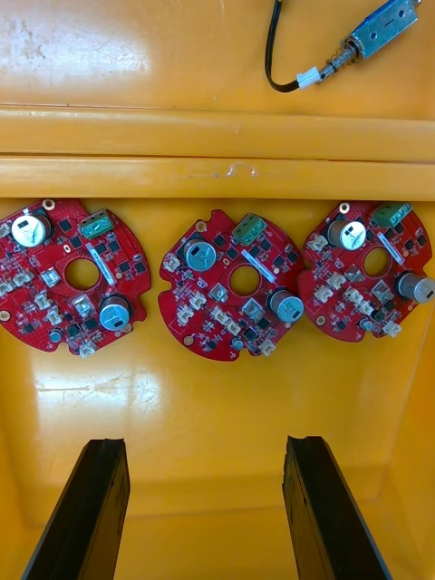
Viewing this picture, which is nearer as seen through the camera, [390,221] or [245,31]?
[245,31]

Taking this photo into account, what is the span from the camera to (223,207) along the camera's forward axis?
0.21 meters

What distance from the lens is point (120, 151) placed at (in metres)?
0.13

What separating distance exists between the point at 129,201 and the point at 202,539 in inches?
10.47

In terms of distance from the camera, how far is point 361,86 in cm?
18.9

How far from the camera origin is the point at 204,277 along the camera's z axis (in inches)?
8.30

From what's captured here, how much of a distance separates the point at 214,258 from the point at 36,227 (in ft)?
0.30

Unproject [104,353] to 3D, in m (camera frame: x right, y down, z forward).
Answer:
(-0.068, 0.048, 0.234)

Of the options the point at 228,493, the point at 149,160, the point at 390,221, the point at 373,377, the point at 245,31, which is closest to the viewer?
the point at 149,160

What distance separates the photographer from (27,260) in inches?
7.81

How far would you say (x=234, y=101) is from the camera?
187mm

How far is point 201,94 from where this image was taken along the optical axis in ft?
0.60

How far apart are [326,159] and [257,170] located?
1.10 inches

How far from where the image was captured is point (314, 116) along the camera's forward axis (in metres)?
0.13

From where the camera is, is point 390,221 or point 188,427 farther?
point 188,427

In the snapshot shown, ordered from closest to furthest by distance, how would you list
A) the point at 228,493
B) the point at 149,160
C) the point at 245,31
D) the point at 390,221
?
the point at 149,160, the point at 245,31, the point at 390,221, the point at 228,493

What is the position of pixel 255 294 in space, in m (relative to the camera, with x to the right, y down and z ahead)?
(0.028, 0.008, 0.220)

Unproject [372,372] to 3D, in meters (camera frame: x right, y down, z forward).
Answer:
(0.120, 0.066, 0.259)

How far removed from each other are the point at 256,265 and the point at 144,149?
105mm

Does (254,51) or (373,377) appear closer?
(254,51)

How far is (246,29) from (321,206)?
10.0cm

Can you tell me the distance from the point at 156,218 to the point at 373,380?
196 mm

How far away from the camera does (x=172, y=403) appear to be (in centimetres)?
25.3
